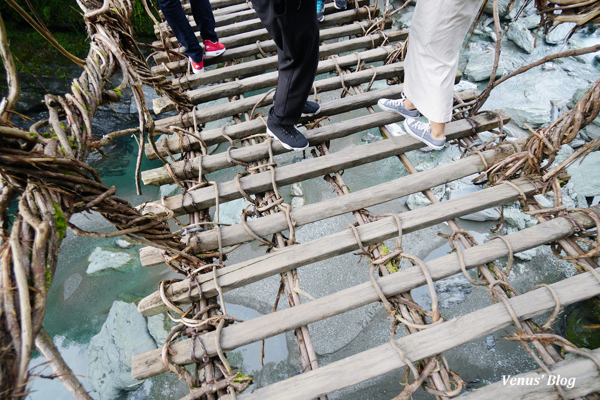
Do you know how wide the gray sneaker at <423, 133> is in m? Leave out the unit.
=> 0.08
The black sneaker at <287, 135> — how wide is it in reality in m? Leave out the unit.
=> 0.10
